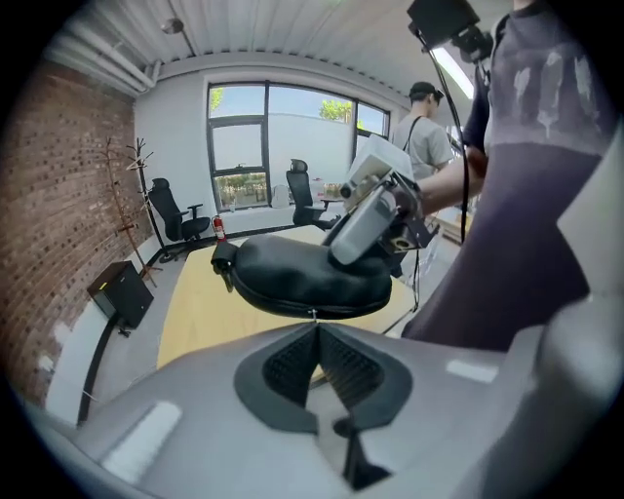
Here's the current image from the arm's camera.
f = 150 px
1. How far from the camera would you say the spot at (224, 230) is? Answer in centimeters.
around 220.6 cm
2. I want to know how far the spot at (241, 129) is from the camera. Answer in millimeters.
around 1774 mm
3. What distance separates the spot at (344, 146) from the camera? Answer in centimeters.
around 246.0 cm
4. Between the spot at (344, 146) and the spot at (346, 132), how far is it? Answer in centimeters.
around 29.7 cm
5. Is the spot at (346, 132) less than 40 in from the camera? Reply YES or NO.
NO
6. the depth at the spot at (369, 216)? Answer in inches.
around 5.0 in
